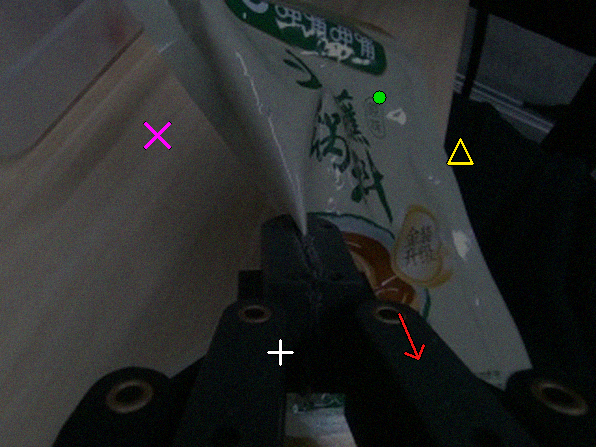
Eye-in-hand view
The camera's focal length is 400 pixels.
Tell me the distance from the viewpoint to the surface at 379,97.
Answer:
~157 mm
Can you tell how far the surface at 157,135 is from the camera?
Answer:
~202 mm
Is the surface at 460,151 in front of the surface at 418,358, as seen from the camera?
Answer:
no
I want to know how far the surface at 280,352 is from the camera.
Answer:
~61 mm
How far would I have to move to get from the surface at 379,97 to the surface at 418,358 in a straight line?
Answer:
~117 mm
